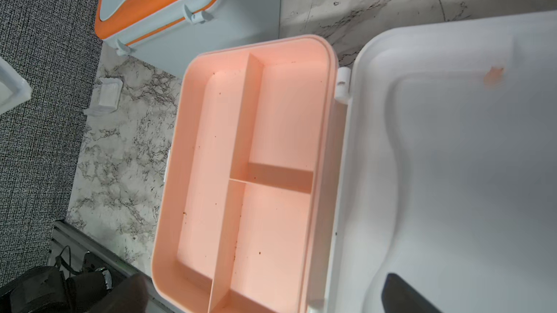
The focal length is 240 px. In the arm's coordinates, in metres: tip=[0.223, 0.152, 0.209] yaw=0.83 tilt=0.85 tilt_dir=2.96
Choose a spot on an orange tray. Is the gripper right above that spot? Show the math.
Orange tray: at (239, 263)
Where the gripper would land: (328, 259)
Offset right in the image ≈ -0.083 m
Offset up in the image ≈ -0.013 m
Image right, in the arm's axes = (cos(yaw), sin(yaw)) = (cos(0.83), sin(0.83)) = (0.675, 0.738)
Image up, in the arm's axes = (-sin(yaw), cos(yaw)) = (-0.738, 0.675)
Move = offset right × image right + offset up × image up = -0.083 × (0.675, 0.738) + (-0.013) × (-0.738, 0.675) = (-0.046, -0.070) m
Target = tip + move = (0.223, 0.152) + (-0.046, -0.070) = (0.177, 0.082) m
Distance to move = √((-0.046)² + (-0.070)²) = 0.084 m
Lined up (within 0.02 m)? 0.084 ≥ 0.02, so no
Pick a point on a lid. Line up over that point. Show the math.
Lid: at (481, 192)
Where the gripper would land: (328, 259)
Offset right in the image ≈ 0.088 m
Offset up in the image ≈ 0.040 m
Image right, in the arm's axes = (cos(yaw), sin(yaw)) = (cos(0.83), sin(0.83)) = (0.675, 0.738)
Image up, in the arm's axes = (-sin(yaw), cos(yaw)) = (-0.738, 0.675)
Move = offset right × image right + offset up × image up = 0.088 × (0.675, 0.738) + 0.040 × (-0.738, 0.675) = (0.030, 0.092) m
Target = tip + move = (0.223, 0.152) + (0.030, 0.092) = (0.253, 0.244) m
Distance to move = √(0.030² + 0.092²) = 0.097 m
Lined up before the move (within 0.02 m)? 0.097 ≥ 0.02, so no
